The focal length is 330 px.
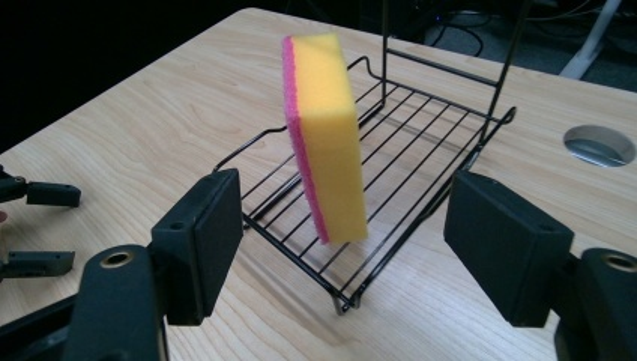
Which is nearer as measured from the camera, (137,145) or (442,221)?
(442,221)

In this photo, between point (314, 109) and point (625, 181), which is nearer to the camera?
point (314, 109)

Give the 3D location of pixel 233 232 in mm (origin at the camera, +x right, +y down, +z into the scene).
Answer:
(-24, 15, 94)

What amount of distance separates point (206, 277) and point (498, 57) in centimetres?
171.3

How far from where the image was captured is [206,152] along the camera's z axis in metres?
0.347

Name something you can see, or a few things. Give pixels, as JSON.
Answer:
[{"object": "black wire rack", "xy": [419, 136]}]

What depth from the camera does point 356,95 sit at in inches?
14.35

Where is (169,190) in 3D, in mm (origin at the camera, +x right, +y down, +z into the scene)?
(-146, 10, 320)

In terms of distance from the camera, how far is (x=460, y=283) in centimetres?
21.9

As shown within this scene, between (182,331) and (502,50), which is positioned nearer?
(182,331)

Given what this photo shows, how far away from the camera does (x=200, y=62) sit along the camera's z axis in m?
0.477

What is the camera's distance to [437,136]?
30.8cm

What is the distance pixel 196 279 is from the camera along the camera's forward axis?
0.072 m

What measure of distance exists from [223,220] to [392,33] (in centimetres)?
158.4

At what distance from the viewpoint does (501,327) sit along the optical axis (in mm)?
198

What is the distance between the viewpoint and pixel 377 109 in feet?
1.119

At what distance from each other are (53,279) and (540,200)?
40.1cm

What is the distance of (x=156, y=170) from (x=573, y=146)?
0.401 meters
